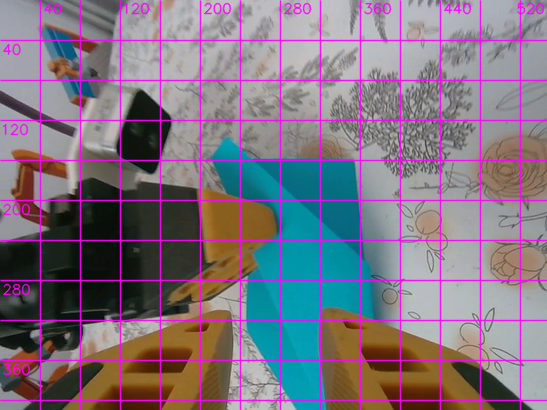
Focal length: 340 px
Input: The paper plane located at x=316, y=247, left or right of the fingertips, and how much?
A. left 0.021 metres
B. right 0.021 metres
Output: B
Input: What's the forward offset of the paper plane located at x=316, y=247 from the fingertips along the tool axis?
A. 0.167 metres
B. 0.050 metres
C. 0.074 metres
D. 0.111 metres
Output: C
